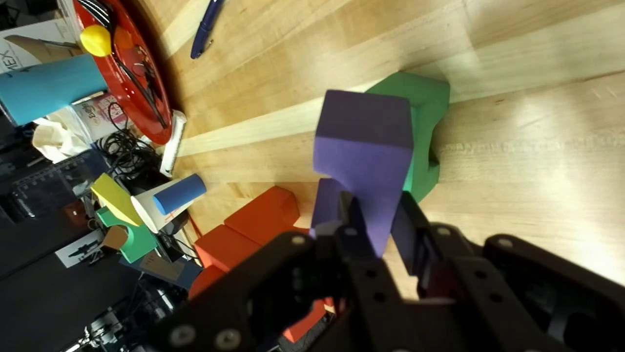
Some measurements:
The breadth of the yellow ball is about 4.5 cm.
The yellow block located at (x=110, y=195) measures 4.9 cm across.
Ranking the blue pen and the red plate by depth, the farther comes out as the red plate.
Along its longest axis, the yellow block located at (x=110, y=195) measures 12.0 cm.
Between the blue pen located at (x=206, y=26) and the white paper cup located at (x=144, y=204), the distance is 38.3 cm.
